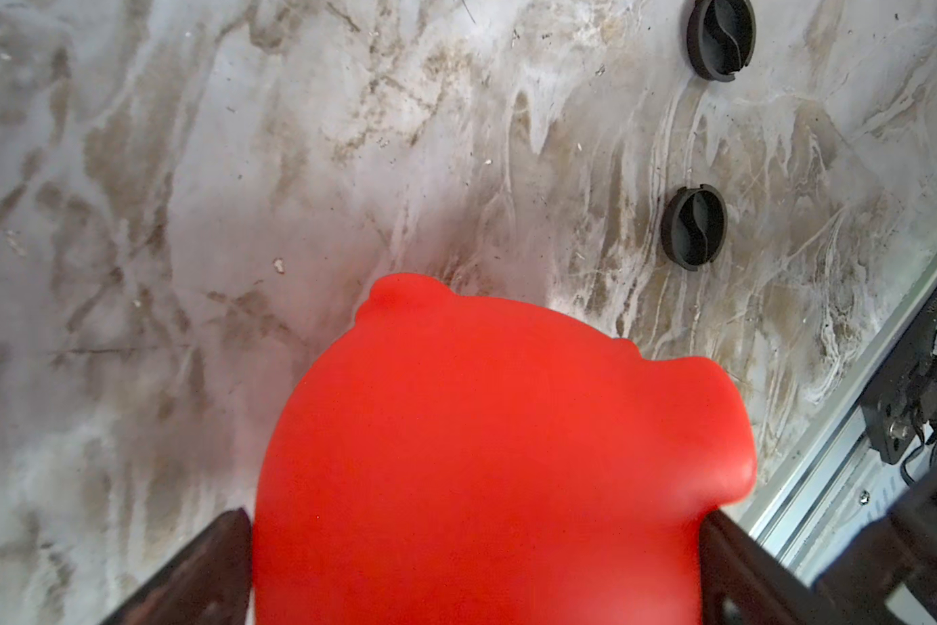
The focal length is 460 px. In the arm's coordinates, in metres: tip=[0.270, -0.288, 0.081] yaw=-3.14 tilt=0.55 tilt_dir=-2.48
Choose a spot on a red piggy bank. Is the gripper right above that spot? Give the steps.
Red piggy bank: at (497, 469)
Spot straight below the gripper: (474, 531)
Error right in the picture ≈ -0.002 m
Error up in the picture ≈ 0.021 m
Picture right, in the arm's axes = (cos(yaw), sin(yaw)) = (cos(-3.14), sin(-3.14)) = (-1.000, -0.002)
Picture up, in the arm's axes = (-sin(yaw), cos(yaw)) = (0.002, -1.000)
Move = error right × picture right + error up × picture up = -0.002 × (-1.000, -0.002) + 0.021 × (0.002, -1.000) = (0.002, -0.021) m
Goal = tip + move = (0.270, -0.288) + (0.002, -0.021) = (0.272, -0.309) m
Distance to move = √(0.002² + (-0.021)²) = 0.021 m
Lined up (within 0.02 m)? 0.021 ≥ 0.02, so no
